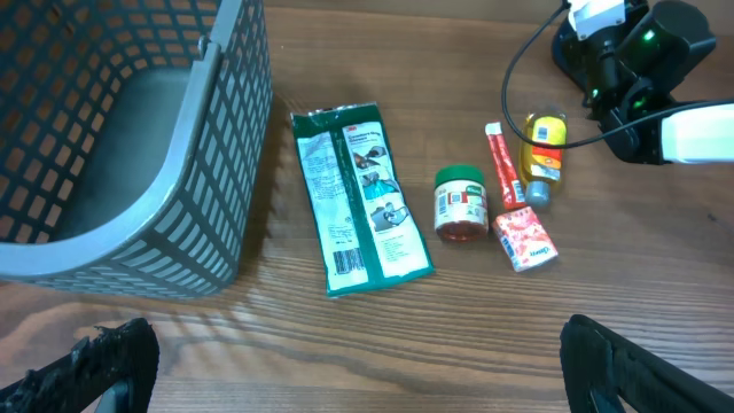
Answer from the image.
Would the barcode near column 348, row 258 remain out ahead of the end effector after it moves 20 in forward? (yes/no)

No.

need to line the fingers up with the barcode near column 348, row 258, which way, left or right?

The barcode near column 348, row 258? left.

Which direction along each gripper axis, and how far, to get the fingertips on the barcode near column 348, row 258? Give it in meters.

The gripper should go 0.026 m left, 0.195 m down and 0.326 m forward.

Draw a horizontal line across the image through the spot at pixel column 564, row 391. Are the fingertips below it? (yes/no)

No.

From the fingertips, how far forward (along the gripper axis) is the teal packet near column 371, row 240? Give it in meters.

Estimated 0.348 m.

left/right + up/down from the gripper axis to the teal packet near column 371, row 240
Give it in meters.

You'd move 0.004 m right and 0.181 m down.

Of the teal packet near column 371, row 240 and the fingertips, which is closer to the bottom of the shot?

The fingertips are closer to the bottom edge than the teal packet near column 371, row 240.

